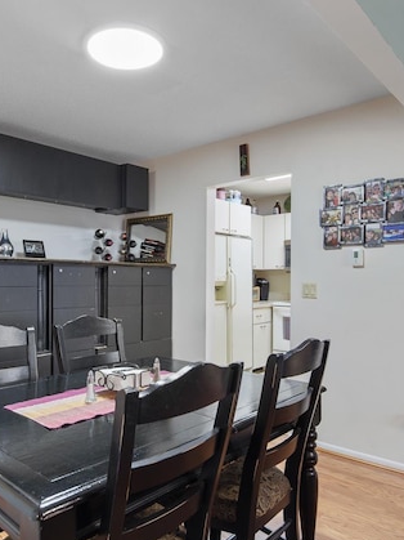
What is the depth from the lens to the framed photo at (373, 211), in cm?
282.2
